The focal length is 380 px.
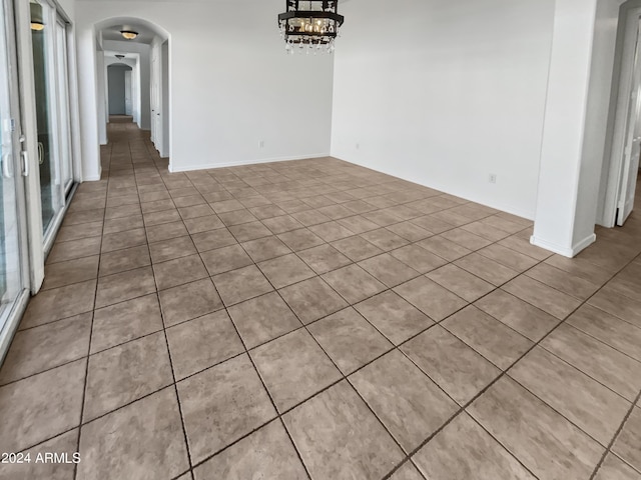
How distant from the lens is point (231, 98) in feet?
22.1

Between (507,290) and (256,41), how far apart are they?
19.6 feet

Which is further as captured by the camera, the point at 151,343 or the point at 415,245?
the point at 415,245

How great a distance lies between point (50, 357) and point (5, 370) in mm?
188

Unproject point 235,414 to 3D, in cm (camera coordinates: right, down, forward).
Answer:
(-38, 79, 173)

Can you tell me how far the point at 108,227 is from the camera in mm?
3934

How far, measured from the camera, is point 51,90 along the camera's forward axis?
4250mm

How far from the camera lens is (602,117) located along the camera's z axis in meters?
3.59

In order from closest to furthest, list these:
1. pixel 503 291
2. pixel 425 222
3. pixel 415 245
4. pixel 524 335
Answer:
pixel 524 335, pixel 503 291, pixel 415 245, pixel 425 222

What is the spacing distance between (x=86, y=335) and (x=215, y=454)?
122 centimetres

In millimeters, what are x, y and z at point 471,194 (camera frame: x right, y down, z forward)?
(2097, -634, 5336)

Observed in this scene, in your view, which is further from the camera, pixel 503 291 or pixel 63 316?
pixel 503 291

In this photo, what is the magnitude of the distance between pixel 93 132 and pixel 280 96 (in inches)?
130

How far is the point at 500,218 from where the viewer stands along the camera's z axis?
4684mm

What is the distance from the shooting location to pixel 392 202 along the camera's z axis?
204 inches

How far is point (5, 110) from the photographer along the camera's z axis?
2.24 metres

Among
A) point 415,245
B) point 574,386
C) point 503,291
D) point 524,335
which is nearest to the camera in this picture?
point 574,386

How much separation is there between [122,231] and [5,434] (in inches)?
99.9

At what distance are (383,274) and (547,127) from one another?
2092 mm

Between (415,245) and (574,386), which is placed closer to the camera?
(574,386)

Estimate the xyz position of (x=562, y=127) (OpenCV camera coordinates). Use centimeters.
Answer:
(216, -100, 342)

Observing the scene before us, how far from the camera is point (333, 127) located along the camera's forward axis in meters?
8.13

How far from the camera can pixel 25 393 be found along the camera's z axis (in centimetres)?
179
